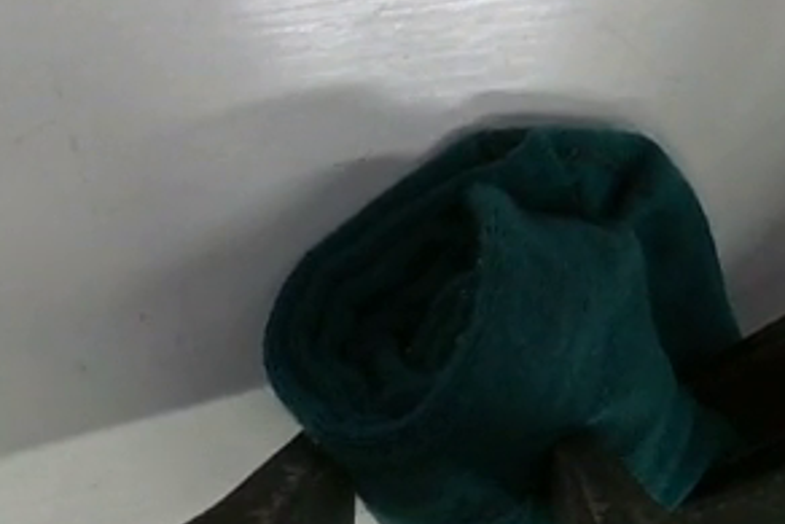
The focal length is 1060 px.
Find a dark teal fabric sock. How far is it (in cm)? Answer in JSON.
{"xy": [517, 299], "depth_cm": 13.7}
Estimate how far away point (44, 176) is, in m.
0.123
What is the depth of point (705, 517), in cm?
17.7
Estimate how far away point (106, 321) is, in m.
0.139
